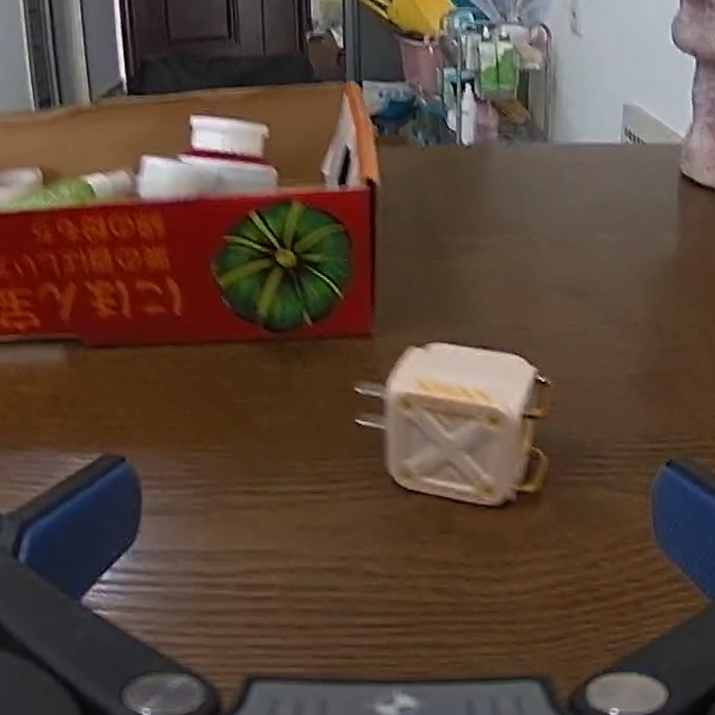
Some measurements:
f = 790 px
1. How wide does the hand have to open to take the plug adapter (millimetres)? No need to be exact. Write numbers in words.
fifty-two millimetres
